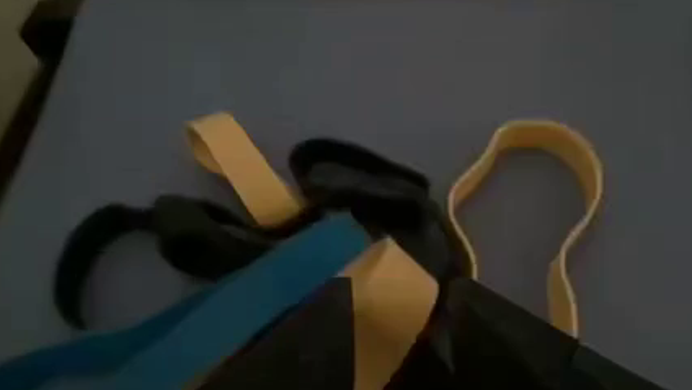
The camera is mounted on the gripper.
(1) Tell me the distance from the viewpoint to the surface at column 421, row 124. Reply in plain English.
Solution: It's about 226 millimeters away.
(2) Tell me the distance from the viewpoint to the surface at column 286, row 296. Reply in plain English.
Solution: It's about 156 millimeters away.
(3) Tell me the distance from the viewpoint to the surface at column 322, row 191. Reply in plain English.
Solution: It's about 191 millimeters away.
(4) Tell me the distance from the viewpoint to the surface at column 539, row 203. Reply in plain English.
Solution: It's about 196 millimeters away.
